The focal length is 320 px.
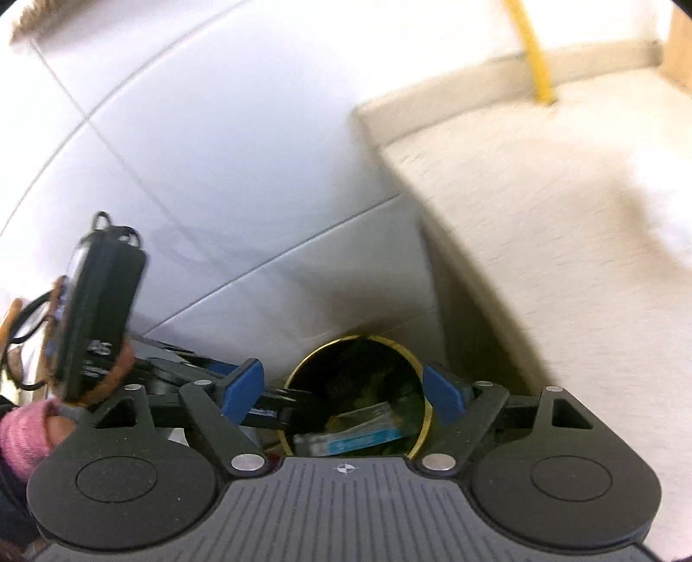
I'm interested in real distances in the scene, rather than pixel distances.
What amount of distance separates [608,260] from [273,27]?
1.005 ft

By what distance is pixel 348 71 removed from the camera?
247 mm

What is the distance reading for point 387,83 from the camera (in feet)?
0.87

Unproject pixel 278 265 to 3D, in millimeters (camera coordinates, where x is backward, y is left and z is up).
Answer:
(-389, 85, 37)

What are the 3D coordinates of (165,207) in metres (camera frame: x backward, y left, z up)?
(-0.289, 0.188, 0.091)

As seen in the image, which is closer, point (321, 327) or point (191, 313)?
point (191, 313)

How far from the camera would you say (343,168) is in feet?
1.06

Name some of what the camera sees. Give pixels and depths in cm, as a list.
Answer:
- thin yellow pipe (534, 56): 22.7 cm
- pale speckled stone counter (541, 208): 19.2 cm

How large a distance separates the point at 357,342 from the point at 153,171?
0.38 metres

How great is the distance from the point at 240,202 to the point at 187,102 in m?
0.12

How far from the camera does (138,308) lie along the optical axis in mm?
364

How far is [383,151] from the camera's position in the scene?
0.962ft

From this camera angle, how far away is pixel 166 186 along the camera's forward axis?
27.3 centimetres

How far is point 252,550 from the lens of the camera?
0.113 feet

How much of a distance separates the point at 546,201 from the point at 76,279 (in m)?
0.29

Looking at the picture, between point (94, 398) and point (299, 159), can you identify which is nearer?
point (94, 398)

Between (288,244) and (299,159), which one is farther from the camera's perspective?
(288,244)

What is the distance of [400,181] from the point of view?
0.884 ft
